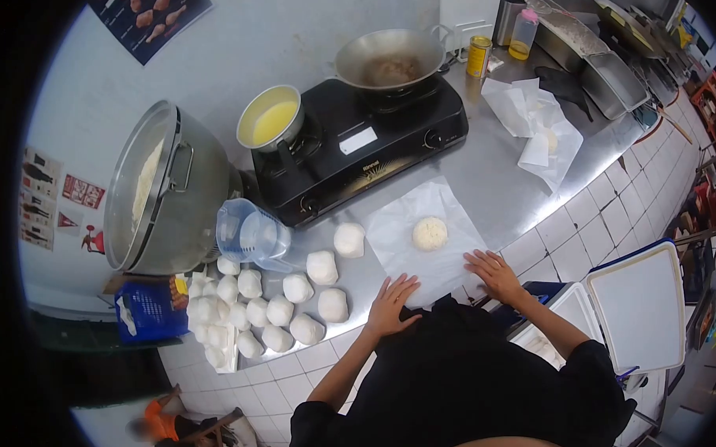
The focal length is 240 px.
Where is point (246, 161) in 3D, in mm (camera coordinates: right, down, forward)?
(-424, -228, 820)

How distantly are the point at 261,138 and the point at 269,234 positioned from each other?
10.69 inches

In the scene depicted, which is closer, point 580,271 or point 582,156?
point 582,156

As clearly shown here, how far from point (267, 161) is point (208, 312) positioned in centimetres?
49.3

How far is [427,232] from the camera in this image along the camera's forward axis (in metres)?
0.54

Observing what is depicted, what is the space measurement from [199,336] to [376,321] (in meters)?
0.65

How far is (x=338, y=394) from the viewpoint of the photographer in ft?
1.22

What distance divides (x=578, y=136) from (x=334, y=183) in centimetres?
75.0

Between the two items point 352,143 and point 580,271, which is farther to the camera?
point 580,271

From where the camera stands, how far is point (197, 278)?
2.388 feet

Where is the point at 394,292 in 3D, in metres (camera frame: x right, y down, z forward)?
(0.083, 0.162, 0.549)

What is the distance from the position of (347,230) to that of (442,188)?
0.25m

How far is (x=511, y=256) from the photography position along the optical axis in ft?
3.97

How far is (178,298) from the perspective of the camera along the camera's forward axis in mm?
1445

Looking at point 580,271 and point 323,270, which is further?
point 580,271

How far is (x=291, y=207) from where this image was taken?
596mm

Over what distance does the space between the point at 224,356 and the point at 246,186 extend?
1.965 ft

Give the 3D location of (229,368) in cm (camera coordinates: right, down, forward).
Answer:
(-46.7, 50.0, 64.4)

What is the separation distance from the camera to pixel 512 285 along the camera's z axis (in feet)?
1.43

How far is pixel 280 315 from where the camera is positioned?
595mm

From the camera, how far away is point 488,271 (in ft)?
1.55
